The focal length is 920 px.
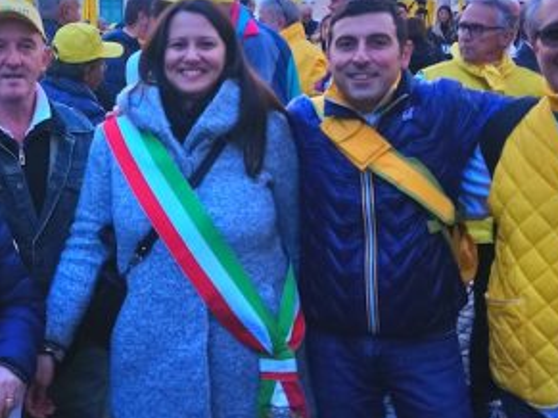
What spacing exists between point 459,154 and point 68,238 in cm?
115

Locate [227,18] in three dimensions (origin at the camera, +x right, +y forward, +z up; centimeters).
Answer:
(-15, 262, 55)

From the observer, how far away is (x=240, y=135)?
8.39 feet

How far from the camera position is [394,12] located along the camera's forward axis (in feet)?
9.11

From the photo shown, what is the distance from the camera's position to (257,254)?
8.43 ft

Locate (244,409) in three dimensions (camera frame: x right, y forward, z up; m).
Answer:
(-0.10, 2.59, -0.54)

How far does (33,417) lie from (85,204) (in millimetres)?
678

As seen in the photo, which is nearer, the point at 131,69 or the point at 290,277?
the point at 290,277

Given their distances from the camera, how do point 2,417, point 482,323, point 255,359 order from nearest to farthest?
point 2,417, point 255,359, point 482,323

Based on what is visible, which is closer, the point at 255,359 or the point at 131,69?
the point at 255,359

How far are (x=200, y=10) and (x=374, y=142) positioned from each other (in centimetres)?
61

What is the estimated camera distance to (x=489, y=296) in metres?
2.73

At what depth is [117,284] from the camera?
259cm

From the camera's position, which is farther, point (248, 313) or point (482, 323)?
point (482, 323)

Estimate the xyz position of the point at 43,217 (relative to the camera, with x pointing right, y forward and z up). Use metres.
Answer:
(-0.72, 2.78, -0.03)

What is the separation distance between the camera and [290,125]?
2.76m

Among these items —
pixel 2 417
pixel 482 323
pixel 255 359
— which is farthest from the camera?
pixel 482 323

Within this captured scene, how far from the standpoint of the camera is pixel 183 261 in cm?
247

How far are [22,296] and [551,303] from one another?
1.38m

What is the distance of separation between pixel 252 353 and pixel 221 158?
540mm

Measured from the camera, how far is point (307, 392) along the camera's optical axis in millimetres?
4864

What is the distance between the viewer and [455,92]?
9.26 feet

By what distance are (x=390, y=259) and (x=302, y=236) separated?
10.2 inches
